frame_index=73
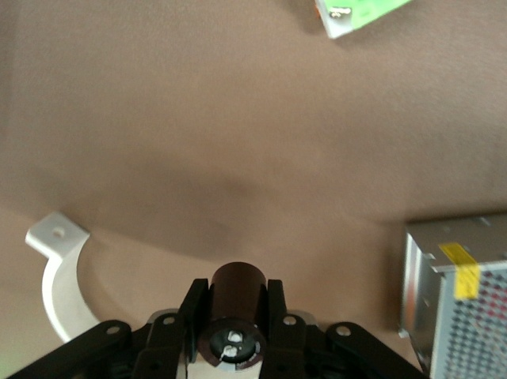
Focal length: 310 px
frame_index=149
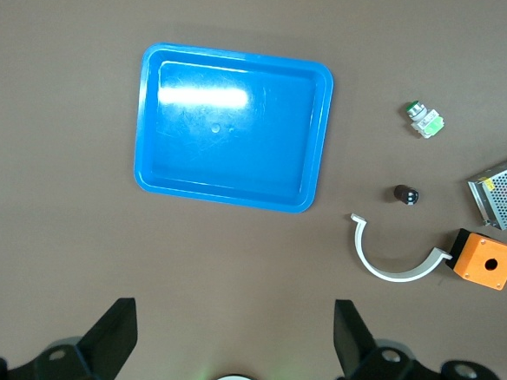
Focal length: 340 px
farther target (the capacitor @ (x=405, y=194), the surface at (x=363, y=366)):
the capacitor @ (x=405, y=194)
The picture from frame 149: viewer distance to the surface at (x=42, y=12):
59.8cm
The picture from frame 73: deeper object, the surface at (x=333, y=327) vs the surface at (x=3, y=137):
the surface at (x=3, y=137)
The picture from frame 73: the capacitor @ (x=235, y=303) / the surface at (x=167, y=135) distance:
9.0cm
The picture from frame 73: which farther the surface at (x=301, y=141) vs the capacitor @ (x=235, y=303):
the surface at (x=301, y=141)
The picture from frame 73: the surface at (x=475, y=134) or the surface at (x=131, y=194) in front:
the surface at (x=475, y=134)
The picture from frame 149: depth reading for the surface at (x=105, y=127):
62.7cm
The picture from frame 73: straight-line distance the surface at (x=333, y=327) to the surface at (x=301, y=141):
8.8cm
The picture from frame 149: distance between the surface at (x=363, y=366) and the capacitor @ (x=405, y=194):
52.9cm
